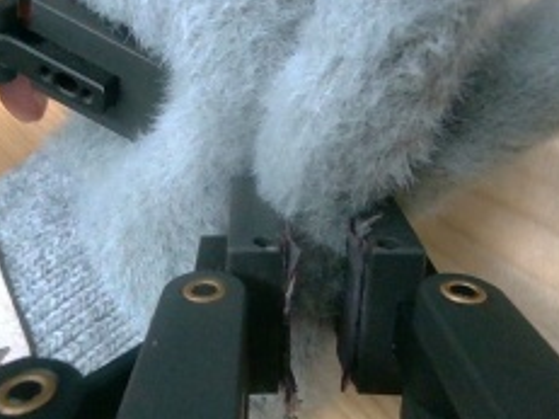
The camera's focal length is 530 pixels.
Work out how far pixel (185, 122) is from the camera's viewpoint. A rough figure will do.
9 cm
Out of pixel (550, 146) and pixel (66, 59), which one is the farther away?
Pixel (550, 146)
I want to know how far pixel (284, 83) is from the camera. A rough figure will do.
8 cm
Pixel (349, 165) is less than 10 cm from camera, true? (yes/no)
Yes
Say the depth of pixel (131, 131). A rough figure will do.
10 cm
